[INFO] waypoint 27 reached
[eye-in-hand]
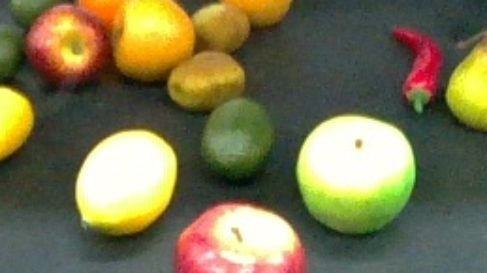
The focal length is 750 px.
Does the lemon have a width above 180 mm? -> No
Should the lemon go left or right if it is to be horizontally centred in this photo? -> Right
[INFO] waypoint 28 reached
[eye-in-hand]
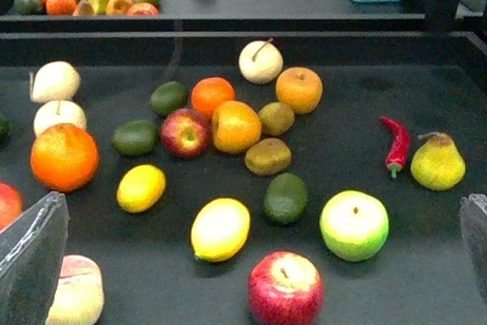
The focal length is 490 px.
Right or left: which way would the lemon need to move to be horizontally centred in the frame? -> Right
